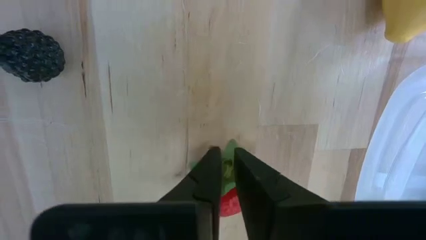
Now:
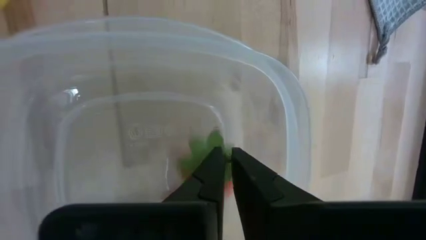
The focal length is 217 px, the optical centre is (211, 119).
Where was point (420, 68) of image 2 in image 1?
out of view
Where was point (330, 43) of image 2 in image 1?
out of view
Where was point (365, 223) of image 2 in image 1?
on the gripper
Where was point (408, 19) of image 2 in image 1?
out of view
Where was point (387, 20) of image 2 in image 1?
out of view
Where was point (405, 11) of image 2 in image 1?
out of view
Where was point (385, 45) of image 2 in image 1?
out of view
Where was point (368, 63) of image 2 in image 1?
out of view
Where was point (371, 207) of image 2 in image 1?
on the gripper
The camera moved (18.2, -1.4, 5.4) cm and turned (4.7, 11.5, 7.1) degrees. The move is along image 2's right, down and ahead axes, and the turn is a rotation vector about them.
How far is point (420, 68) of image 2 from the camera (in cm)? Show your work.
Same point in image 1: out of view, so can't triangulate
Depth by eye ≈ 25.1 cm
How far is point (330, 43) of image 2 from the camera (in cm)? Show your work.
Same point in image 1: out of view, so can't triangulate
Depth by eye ≈ 19.0 cm
